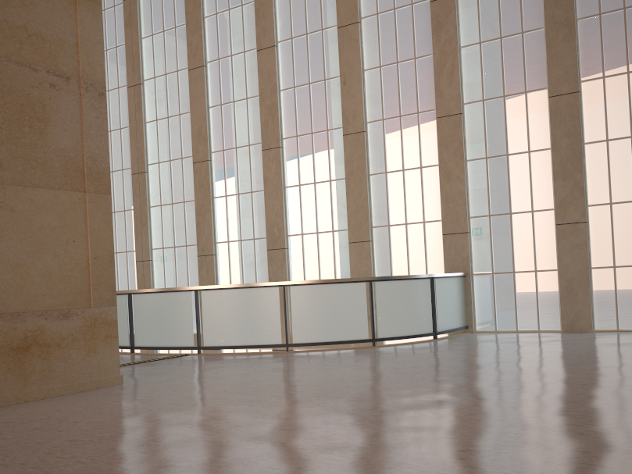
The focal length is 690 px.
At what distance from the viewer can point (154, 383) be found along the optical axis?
41.1 ft

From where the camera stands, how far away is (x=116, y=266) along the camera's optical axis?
28637 mm

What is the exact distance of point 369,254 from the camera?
2199cm

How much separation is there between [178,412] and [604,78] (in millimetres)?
14684

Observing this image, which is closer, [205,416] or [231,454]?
[231,454]

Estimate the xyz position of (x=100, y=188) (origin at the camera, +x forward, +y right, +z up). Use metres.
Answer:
(12.78, -3.94, 0.88)

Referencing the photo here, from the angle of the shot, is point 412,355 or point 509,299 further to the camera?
point 509,299

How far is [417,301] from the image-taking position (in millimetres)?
17962

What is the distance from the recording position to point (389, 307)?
17528 millimetres

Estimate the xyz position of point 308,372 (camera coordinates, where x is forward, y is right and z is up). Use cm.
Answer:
(1290, -15, -256)

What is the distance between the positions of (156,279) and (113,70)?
889 centimetres

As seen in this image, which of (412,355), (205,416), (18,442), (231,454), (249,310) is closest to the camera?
(231,454)

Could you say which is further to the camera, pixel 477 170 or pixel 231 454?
pixel 477 170

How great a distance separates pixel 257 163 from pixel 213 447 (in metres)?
18.2

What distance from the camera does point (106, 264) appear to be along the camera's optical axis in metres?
12.7

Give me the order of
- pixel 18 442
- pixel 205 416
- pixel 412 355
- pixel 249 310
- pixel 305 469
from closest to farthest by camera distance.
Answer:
pixel 305 469 → pixel 18 442 → pixel 205 416 → pixel 412 355 → pixel 249 310

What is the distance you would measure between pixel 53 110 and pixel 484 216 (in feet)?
40.8

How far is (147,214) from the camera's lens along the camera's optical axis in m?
27.5

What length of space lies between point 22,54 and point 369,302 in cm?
1317

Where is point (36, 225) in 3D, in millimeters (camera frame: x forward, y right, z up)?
(11630, -4662, 189)

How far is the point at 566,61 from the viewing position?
1886 centimetres

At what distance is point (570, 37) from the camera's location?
18.8 m

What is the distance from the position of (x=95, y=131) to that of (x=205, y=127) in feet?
43.5
